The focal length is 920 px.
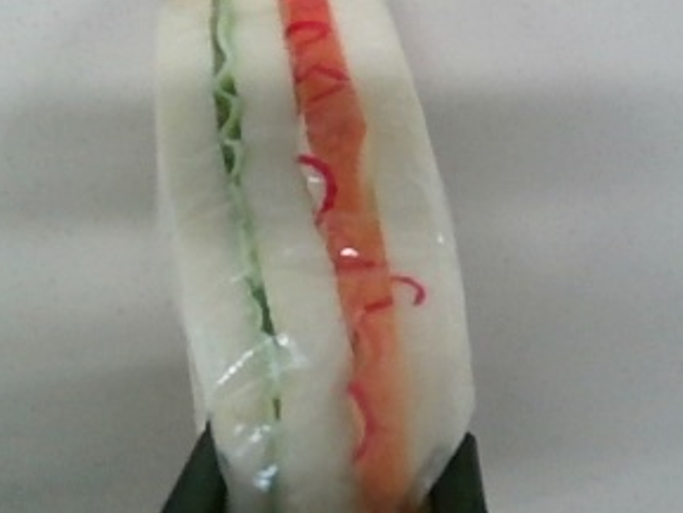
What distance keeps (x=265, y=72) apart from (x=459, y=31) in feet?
0.312

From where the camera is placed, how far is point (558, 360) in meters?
0.269

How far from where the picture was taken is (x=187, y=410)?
0.836 ft

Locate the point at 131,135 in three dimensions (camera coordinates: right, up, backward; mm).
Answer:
(-51, 30, -229)

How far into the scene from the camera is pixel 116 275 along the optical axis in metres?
0.239

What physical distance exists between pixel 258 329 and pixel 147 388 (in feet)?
0.408

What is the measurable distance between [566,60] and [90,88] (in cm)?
12.3

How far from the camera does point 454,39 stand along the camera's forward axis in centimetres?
23.4

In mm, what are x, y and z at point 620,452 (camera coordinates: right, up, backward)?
(87, -61, -283)

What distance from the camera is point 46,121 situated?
0.736ft

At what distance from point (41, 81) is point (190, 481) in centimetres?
11.8

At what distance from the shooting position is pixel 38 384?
0.245 meters

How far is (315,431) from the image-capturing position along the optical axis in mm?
133

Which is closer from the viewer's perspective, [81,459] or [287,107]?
[287,107]

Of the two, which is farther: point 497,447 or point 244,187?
point 497,447

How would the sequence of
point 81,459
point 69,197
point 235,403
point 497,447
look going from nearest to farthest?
1. point 235,403
2. point 69,197
3. point 81,459
4. point 497,447

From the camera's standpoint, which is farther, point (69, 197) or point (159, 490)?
point (159, 490)

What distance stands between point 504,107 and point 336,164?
0.112 metres

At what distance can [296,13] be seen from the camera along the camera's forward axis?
0.522 ft

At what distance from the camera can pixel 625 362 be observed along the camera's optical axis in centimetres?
27.4

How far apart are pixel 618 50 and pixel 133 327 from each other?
14.9 cm

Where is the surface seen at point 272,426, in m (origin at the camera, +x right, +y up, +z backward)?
(-0.009, -0.024, -0.134)

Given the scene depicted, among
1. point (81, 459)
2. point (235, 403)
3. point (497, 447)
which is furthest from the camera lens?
point (497, 447)
